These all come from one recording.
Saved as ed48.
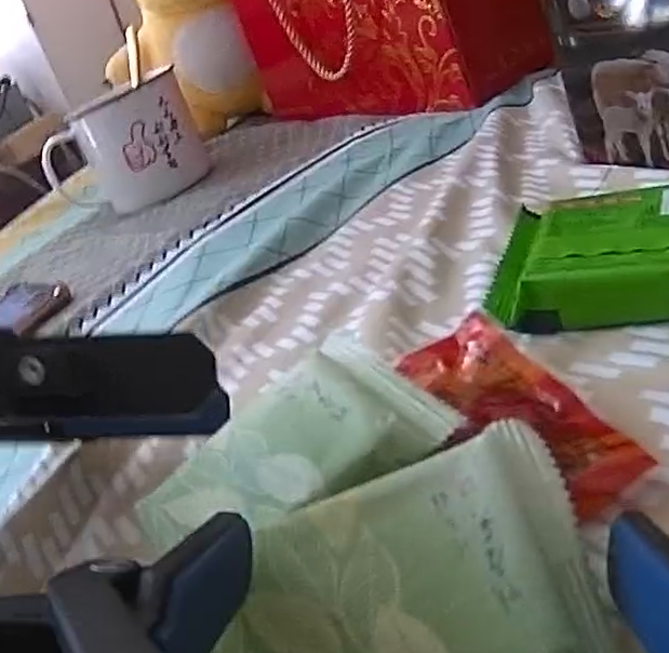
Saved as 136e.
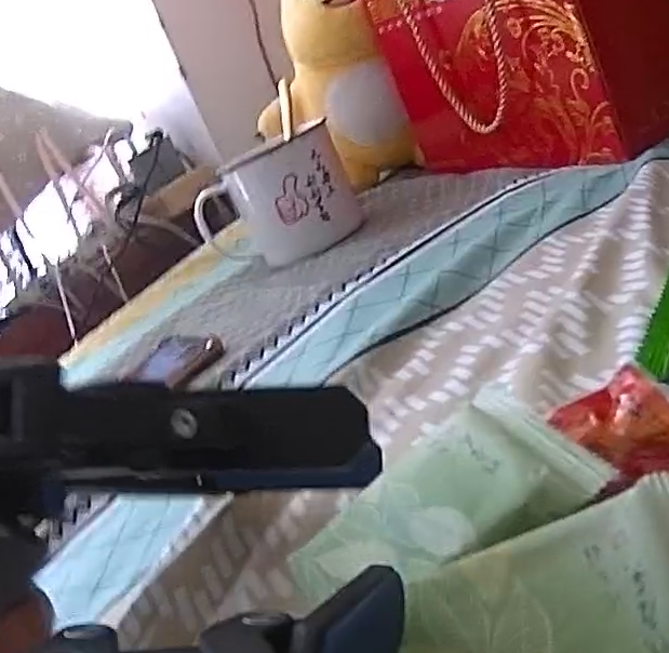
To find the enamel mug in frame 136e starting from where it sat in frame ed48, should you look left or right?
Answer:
right
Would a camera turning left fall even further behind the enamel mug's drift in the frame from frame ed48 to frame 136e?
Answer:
yes
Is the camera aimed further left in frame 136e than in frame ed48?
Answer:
yes
